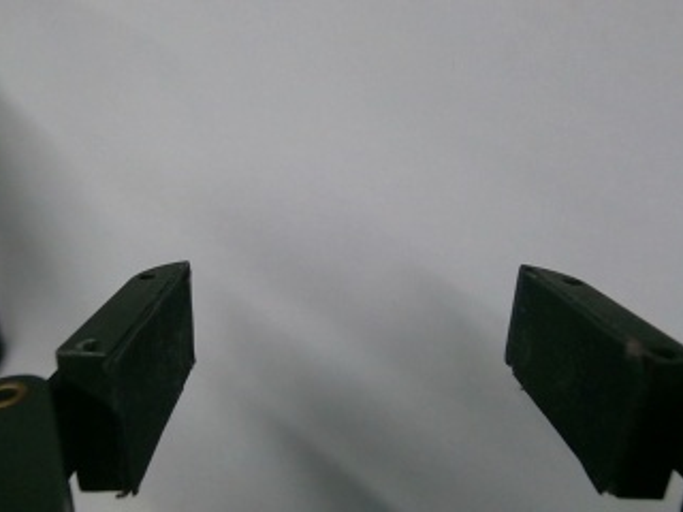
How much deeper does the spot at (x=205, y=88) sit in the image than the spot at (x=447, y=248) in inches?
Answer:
1.2
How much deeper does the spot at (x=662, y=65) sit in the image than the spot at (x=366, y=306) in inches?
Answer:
2.5
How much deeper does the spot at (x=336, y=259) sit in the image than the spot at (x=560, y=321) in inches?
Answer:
2.7
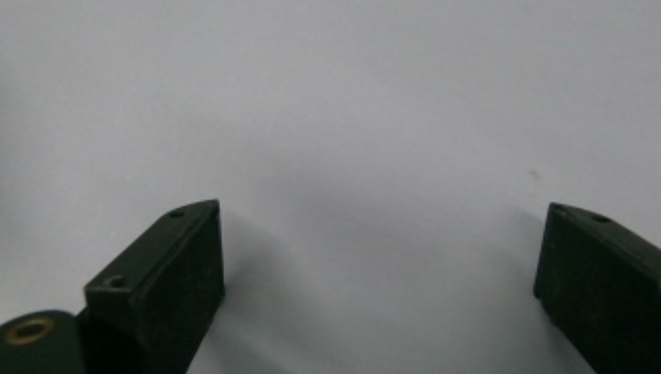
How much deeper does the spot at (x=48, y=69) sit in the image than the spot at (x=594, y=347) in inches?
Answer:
2.7
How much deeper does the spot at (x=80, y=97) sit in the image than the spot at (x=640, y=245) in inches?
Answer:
2.6
